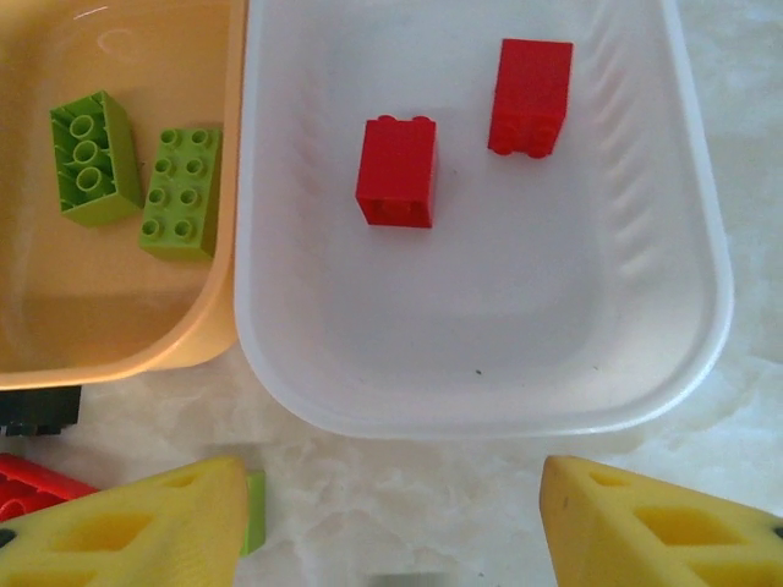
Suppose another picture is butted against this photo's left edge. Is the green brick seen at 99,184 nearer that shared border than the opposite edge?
yes
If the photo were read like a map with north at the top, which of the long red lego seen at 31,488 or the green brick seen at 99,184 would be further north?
the green brick
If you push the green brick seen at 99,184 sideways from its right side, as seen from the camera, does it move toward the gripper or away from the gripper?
away from the gripper
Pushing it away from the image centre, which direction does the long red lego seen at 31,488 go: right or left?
left
